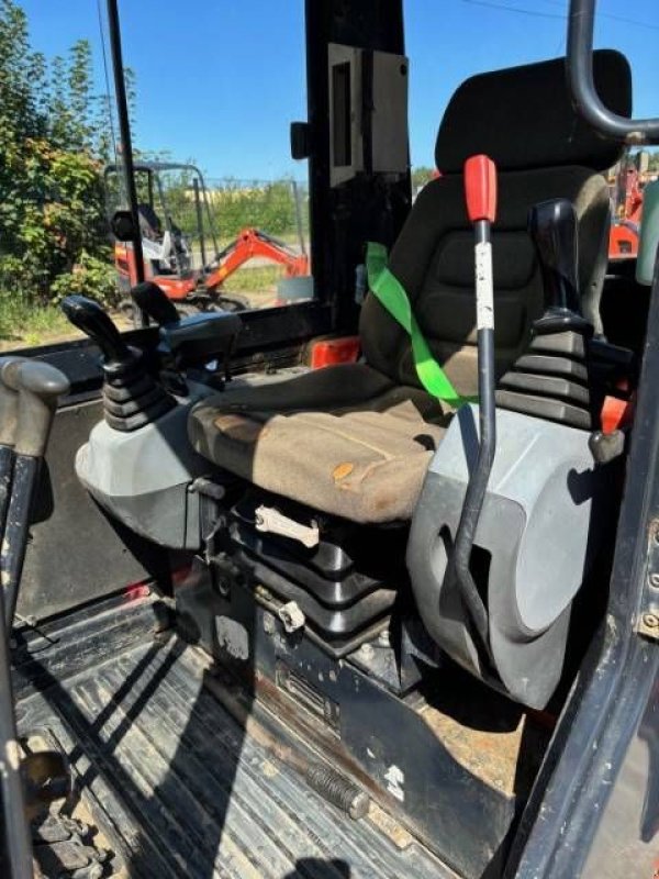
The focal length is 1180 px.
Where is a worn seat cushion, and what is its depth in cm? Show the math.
Position in the image: (327, 441)
Opposite edges: (189, 425), (431, 452)
Size in pixels = sqrt((431 - 189)^2 + (452 - 425)^2) = 244 px
True size: about 34.6 cm
Depth = focal length * true size / size in pixels = 1180 * 34.6 / 244 = 167.3 cm
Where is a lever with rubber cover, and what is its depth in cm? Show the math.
Position in the image: (487, 379)
Opposite edges: (482, 155), (482, 643)
Size in pixels = 643 - 155 = 488 px
True size: about 48.7 cm
Depth = focal length * true size / size in pixels = 1180 * 48.7 / 488 = 117.8 cm
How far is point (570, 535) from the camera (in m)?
1.31
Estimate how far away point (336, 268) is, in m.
2.13
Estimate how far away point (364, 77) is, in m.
2.00
